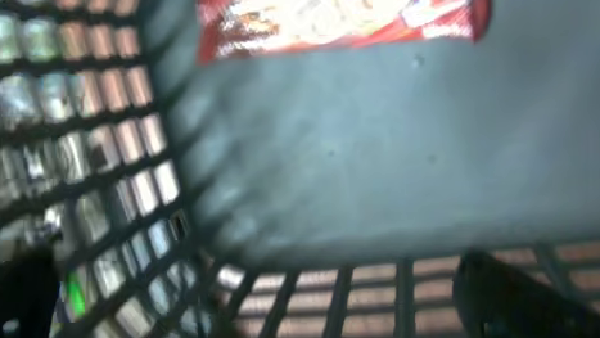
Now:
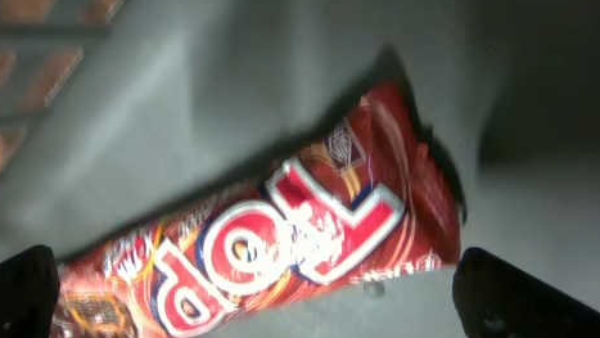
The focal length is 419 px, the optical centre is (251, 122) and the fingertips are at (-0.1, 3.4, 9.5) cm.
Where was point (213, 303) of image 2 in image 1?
[345, 21]
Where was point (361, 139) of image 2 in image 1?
out of view
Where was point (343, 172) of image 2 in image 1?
out of view
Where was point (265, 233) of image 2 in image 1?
out of view
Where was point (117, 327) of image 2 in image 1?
[269, 26]
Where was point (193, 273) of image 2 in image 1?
[343, 0]
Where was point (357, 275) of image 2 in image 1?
[429, 27]
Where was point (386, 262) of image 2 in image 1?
[447, 22]
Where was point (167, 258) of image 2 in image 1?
out of view
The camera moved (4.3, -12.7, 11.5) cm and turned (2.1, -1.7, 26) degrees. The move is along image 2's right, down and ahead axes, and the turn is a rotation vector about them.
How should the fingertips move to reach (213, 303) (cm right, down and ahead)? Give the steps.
In image 1: (345, 21)
Lens distortion: small
With the camera's turn undone = (345, 21) rotated by (-2.1, 1.7, -26) degrees = (306, 3)
Parallax in y = 3 - 303 = -300 px
Pixels from centre = 3 - 122 = -119 px
Depth = (focal length * move down - pixels from centre * move ahead) / parallax = (419 * (-12.7) - (-119) * 11.5) / (-300) = (-5321.3 - (-1368.5)) / (-300) = -3952.8 / (-300) = 13.2 cm
Right of the camera = (x - centre x) * depth / focal length = (213 - 251) * 13.2 / 419 = -1.2 cm
Down from the camera = (y - centre y) * depth / focal length = (303 - 122) * 13.2 / 419 = 5.7 cm
From the fingertips = (right, down, depth) - fingertips = (-1.2, 5.7, 13.2) - (-0.1, 3.4, 9.5) = (-1.1, 2.3, 3.7) cm
Between the fingers? no
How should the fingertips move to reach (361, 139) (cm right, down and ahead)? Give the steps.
In image 1: out of view, so can't triangulate
Depth by eye: about 10.9 cm
Right of the camera = (x - centre x) * depth / focal length = (361 - 251) * 10.9 / 419 = 2.9 cm
Down from the camera = (y - centre y) * depth / focal length = (139 - 122) * 10.9 / 419 = 0.4 cm
From the fingertips = (right, down, depth) - fingertips = (2.9, 0.4, 10.9) - (-0.1, 3.4, 9.5) = (3.0, -3.0, 1.4) cm
Between the fingers? no
